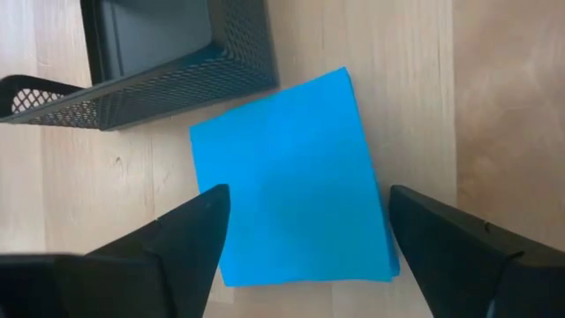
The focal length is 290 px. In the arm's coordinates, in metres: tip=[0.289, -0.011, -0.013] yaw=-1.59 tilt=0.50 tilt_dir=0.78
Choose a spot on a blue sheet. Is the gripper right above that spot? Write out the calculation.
Blue sheet: at (281, 148)
Spot straight below the gripper: (309, 209)
Offset right in the image ≈ -0.009 m
Offset up in the image ≈ 0.023 m
Image right, in the arm's axes = (cos(yaw), sin(yaw)) = (cos(-1.59), sin(-1.59)) = (-0.019, -1.000)
Image up, in the arm's axes = (-sin(yaw), cos(yaw)) = (1.000, -0.019)
Move = offset right · image right + offset up · image up = -0.009 · (-0.019, -1.000) + 0.023 · (1.000, -0.019) = (0.023, 0.009) m
New position = tip + move = (0.289, -0.011) + (0.023, 0.009) = (0.312, -0.002) m
Length of the move = √(0.023² + 0.009²) = 0.025 m
Lined up (within 0.02 m)? 0.025 ≥ 0.02, so no
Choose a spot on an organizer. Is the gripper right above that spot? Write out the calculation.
Organizer: at (181, 57)
Spot straight below the gripper: (309, 209)
Offset right in the image ≈ -0.022 m
Offset up in the image ≈ 0.047 m
Image right, in the arm's axes = (cos(yaw), sin(yaw)) = (cos(-1.59), sin(-1.59)) = (-0.019, -1.000)
Image up, in the arm's axes = (-sin(yaw), cos(yaw)) = (1.000, -0.019)
Move = offset right · image right + offset up · image up = -0.022 · (-0.019, -1.000) + 0.047 · (1.000, -0.019) = (0.047, 0.021) m
New position = tip + move = (0.289, -0.011) + (0.047, 0.021) = (0.336, 0.010) m
Length of the move = √(0.047² + 0.021²) = 0.051 m
Lined up (within 0.02 m)? 0.051 ≥ 0.02, so no
